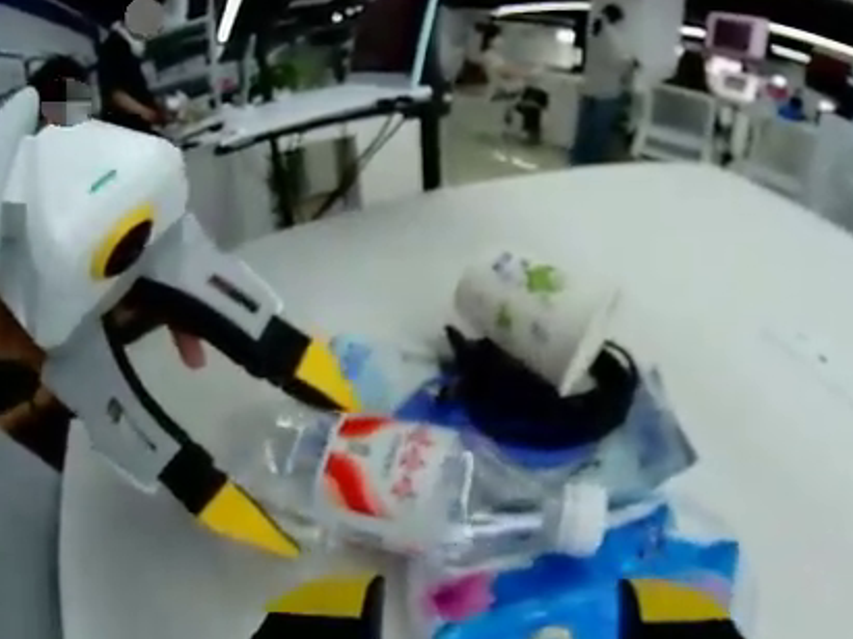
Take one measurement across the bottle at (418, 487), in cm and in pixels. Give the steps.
True span ≈ 5.3 cm
Edges: (408, 554), (429, 423)
Span in the image = √((429 - 408)² + (554 - 423)²) = 133 px
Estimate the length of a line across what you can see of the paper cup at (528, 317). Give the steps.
True span ≈ 5.5 cm
Edges: (510, 353), (556, 265)
Span in the image = √((556 - 510)² + (353 - 265)²) = 99 px
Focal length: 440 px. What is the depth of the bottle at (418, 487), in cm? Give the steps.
Depth = focal length × true span / span in the image = 440 × 5.3 / 133 = 17.5 cm
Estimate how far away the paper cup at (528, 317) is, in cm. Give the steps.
Depth = focal length × true span / span in the image = 440 × 5.5 / 99 = 24.4 cm
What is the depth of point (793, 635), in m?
0.16
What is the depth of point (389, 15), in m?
0.46
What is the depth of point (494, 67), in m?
3.29
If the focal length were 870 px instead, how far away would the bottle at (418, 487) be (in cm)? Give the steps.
Depth = focal length × true span / span in the image = 870 × 5.3 / 133 = 34.7 cm
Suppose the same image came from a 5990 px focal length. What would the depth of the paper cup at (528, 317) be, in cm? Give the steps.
Depth = focal length × true span / span in the image = 5990 × 5.5 / 99 = 332.8 cm
